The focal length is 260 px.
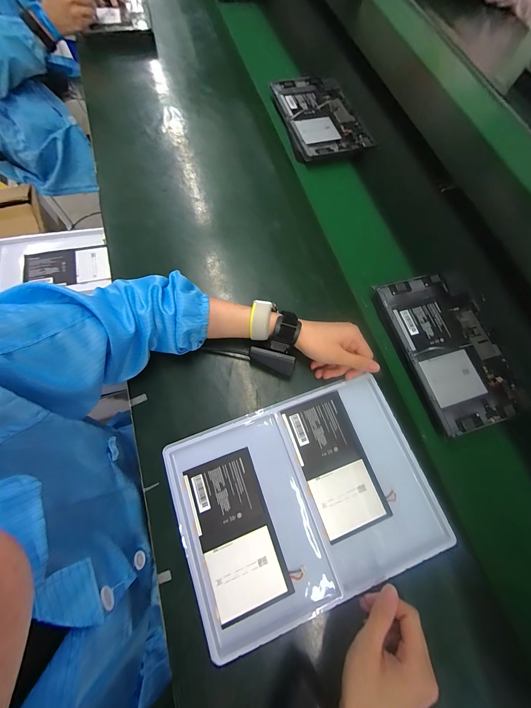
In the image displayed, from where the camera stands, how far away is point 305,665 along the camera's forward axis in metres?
0.287

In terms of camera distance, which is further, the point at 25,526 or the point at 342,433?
the point at 342,433

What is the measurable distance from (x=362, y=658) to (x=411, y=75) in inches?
70.11

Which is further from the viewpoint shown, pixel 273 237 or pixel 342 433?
pixel 273 237

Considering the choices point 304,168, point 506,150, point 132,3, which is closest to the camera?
point 304,168

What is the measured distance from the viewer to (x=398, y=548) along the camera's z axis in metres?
0.339

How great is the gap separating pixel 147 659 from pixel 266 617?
187 mm

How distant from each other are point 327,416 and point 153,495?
26.0 cm

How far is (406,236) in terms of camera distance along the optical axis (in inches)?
22.60

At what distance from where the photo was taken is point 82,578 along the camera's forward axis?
197 mm

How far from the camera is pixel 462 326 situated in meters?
0.431

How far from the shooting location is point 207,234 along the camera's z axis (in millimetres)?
484

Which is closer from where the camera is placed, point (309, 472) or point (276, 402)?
point (309, 472)

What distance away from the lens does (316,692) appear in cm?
26.5

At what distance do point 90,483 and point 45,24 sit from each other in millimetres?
1027

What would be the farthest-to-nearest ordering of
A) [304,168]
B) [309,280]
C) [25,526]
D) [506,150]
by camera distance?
[506,150], [304,168], [309,280], [25,526]

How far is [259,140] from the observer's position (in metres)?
0.568

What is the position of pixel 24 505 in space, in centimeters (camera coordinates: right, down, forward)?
(-16.9, 10.6, 18.5)

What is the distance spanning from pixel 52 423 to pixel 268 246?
1.325 ft

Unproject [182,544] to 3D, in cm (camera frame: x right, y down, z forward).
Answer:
(-10.3, 23.7, 32.7)

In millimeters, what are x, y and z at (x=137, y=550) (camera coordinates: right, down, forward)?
(-167, 257, 345)

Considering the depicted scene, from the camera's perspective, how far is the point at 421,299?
0.443 m

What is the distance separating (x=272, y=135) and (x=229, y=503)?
71.0 centimetres
